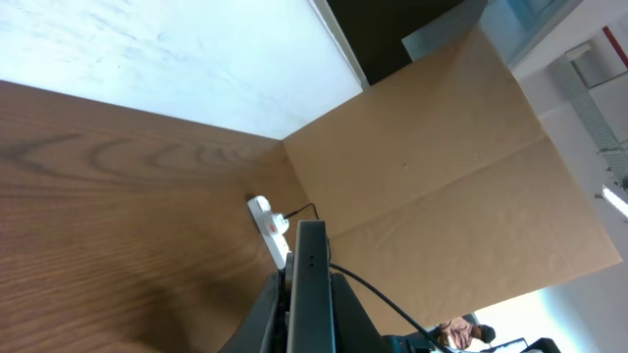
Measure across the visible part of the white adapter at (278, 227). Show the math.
Physical size: about 6.8 cm
Edges: (263, 235), (289, 223)
Size in the image = sqrt((289 - 263)^2 + (235 - 223)^2) = 29 px
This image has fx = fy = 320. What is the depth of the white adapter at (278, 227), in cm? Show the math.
Distance from the camera = focal length * physical size / size in the image = 320 * 6.8 / 29 = 75.0 cm
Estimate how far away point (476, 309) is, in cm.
99.5
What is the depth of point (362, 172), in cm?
113.1
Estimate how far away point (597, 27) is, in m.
2.363
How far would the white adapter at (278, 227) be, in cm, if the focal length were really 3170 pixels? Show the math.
Distance from the camera = focal length * physical size / size in the image = 3170 * 6.8 / 29 = 743.3 cm
